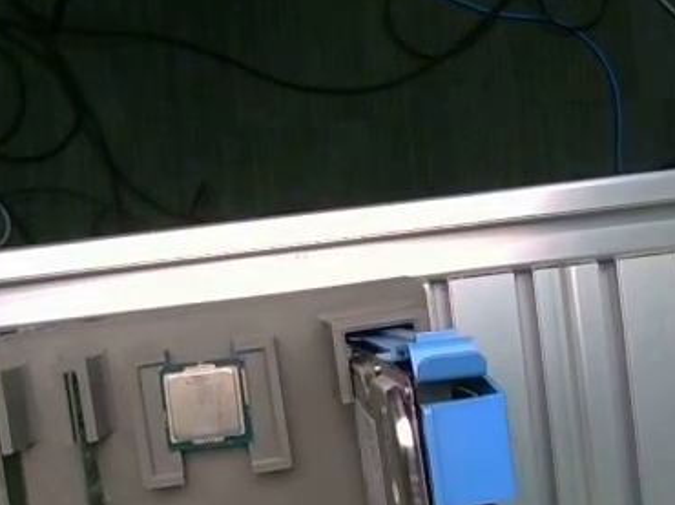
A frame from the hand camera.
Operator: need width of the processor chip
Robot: 3.6 centimetres
